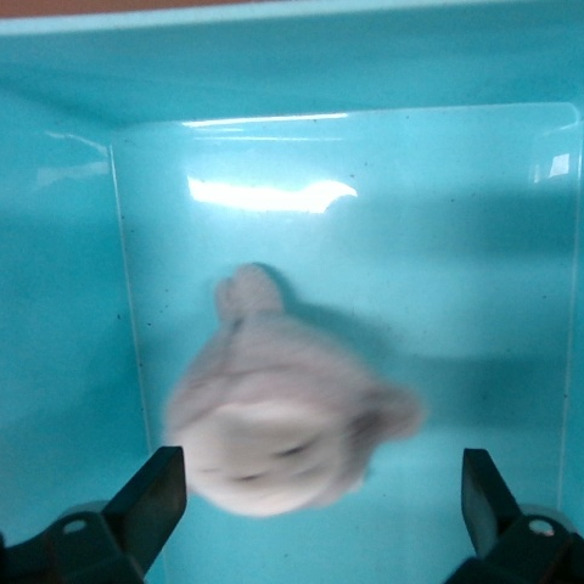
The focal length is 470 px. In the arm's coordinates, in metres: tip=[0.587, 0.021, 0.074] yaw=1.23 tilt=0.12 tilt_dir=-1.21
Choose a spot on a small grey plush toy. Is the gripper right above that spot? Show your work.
Small grey plush toy: at (280, 419)
Spot straight below the gripper: (336, 430)
Offset right in the image ≈ -0.022 m
Offset up in the image ≈ 0.007 m
Image right, in the arm's axes = (cos(yaw), sin(yaw)) = (cos(1.23), sin(1.23)) = (0.334, 0.942)
Image up, in the arm's axes = (-sin(yaw), cos(yaw)) = (-0.942, 0.334)
Move = offset right × image right + offset up × image up = -0.022 × (0.334, 0.942) + 0.007 × (-0.942, 0.334) = (-0.014, -0.018) m
Target = tip + move = (0.587, 0.021) + (-0.014, -0.018) = (0.573, 0.003) m
Distance to move = √((-0.014)² + (-0.018)²) = 0.023 m
Lined up (within 0.02 m)? 0.023 ≥ 0.02, so no
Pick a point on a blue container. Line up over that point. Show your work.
Blue container: at (486, 189)
Spot straight below the gripper: (336, 430)
Offset right in the image ≈ 0.067 m
Offset up in the image ≈ 0.101 m
Image right, in the arm's axes = (cos(yaw), sin(yaw)) = (cos(1.23), sin(1.23)) = (0.334, 0.942)
Image up, in the arm's axes = (-sin(yaw), cos(yaw)) = (-0.942, 0.334)
Move = offset right × image right + offset up × image up = 0.067 × (0.334, 0.942) + 0.101 × (-0.942, 0.334) = (-0.073, 0.097) m
Target = tip + move = (0.587, 0.021) + (-0.073, 0.097) = (0.514, 0.118) m
Distance to move = √((-0.073)² + 0.097²) = 0.121 m
Lined up before moving (within 0.02 m)? 0.121 ≥ 0.02, so no
